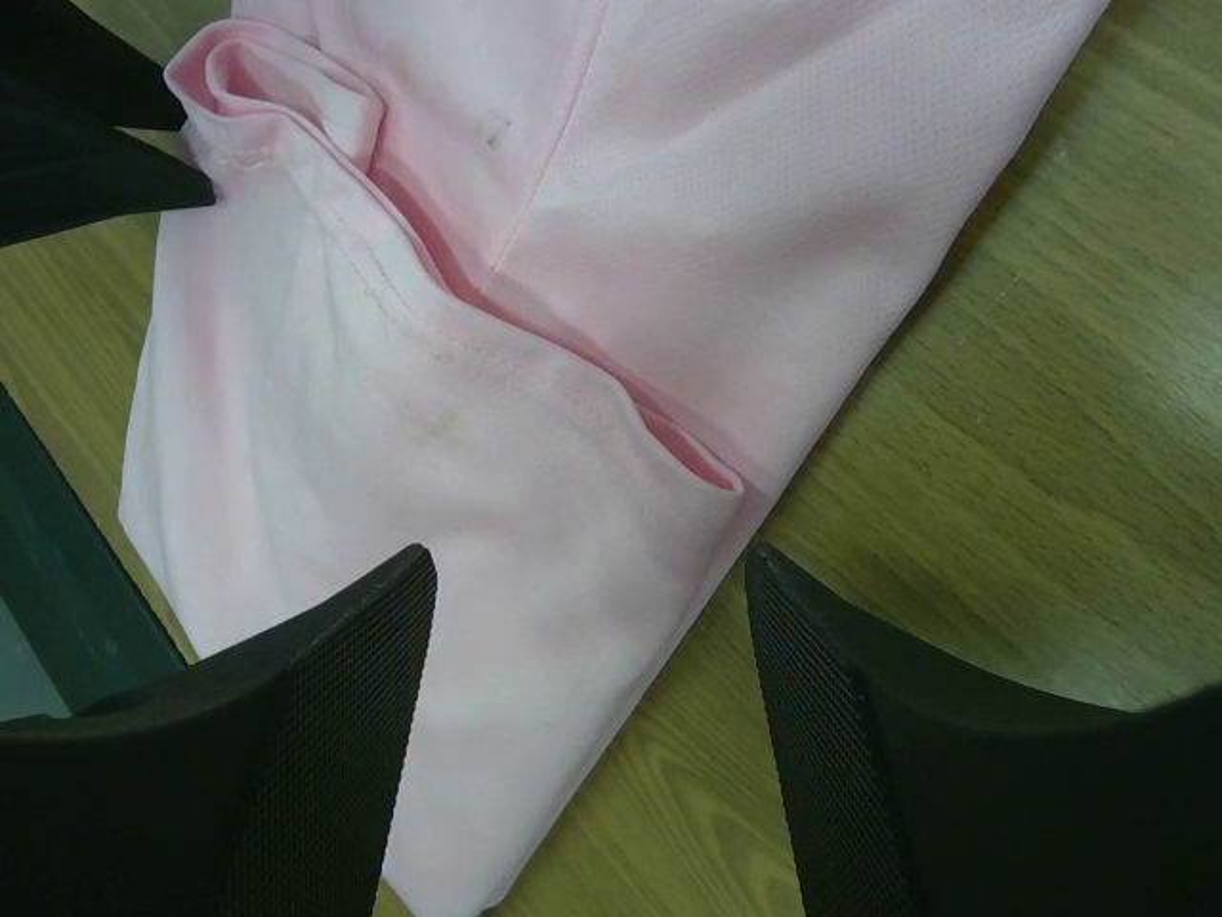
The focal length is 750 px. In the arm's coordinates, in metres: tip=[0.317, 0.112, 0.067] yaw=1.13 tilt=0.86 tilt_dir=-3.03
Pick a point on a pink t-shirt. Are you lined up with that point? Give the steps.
Pink t-shirt: pixel (764, 211)
Going straight down, the gripper lands at: (664, 524)
Gap right in the picture ≈ 0.023 m
Gap up in the picture ≈ 0.069 m
Picture right, in the arm's axes = (cos(yaw), sin(yaw)) = (cos(1.13), sin(1.13)) = (0.427, 0.904)
Picture up, in the arm's axes = (-sin(yaw), cos(yaw)) = (-0.904, 0.427)
Move = gap right × picture right + gap up × picture up = 0.023 × (0.427, 0.904) + 0.069 × (-0.904, 0.427) = (-0.053, 0.050) m
Goal = tip + move = (0.317, 0.112) + (-0.053, 0.050) = (0.264, 0.162) m
Length of the move = √((-0.053)² + 0.050²) = 0.073 m
Lined up (within 0.02 m)? 0.073 ≥ 0.02, so no
